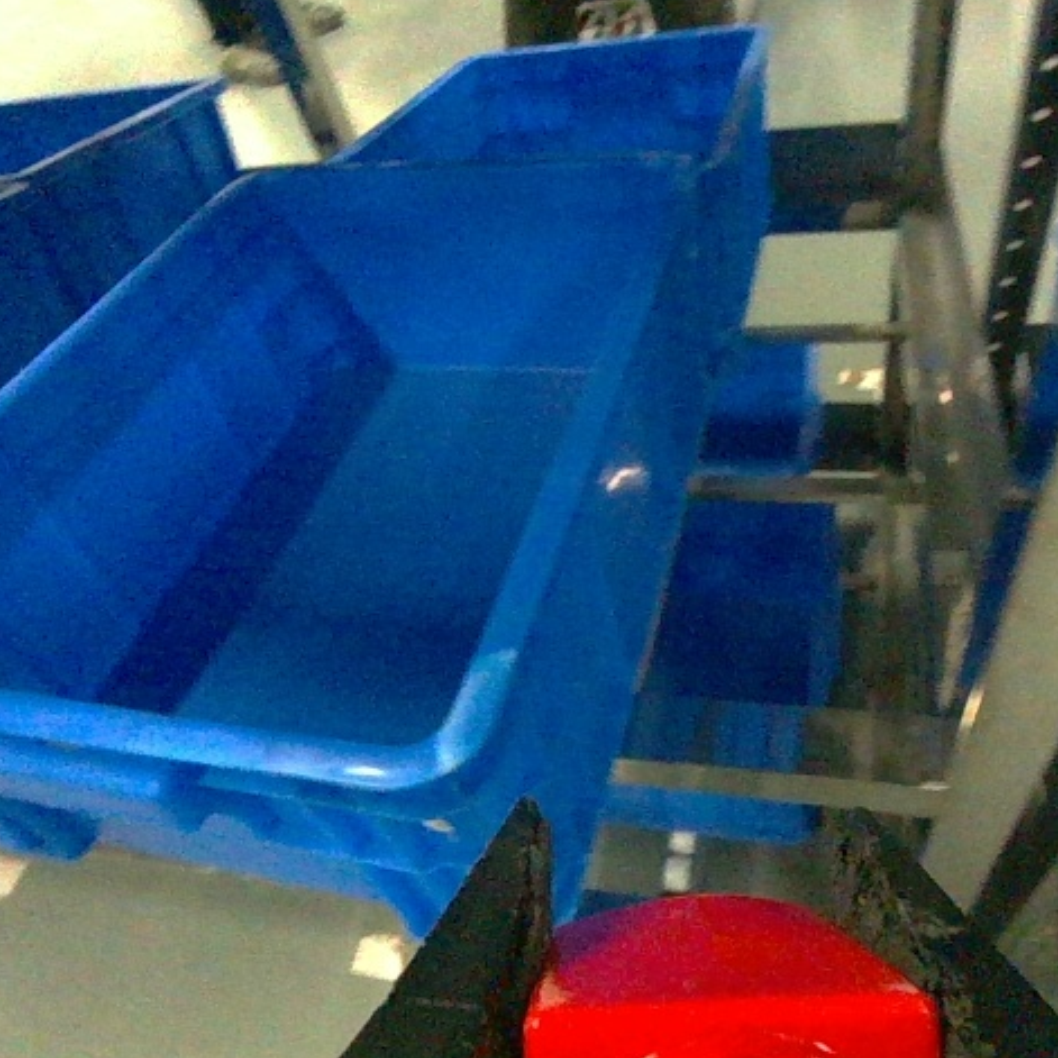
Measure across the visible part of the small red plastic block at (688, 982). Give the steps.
Real size ≈ 3.0 cm
Endpoints: (542, 982), (908, 982)
Apparent size = 908 - 542 = 366 px
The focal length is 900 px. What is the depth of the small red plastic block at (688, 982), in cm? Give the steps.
Depth = focal length × real size / apparent size = 900 × 3.0 / 366 = 7.4 cm
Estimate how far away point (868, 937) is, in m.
0.08
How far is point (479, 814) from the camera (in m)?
0.30
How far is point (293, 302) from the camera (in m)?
0.65
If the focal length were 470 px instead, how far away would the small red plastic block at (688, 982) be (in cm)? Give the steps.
Depth = focal length × real size / apparent size = 470 × 3.0 / 366 = 3.9 cm
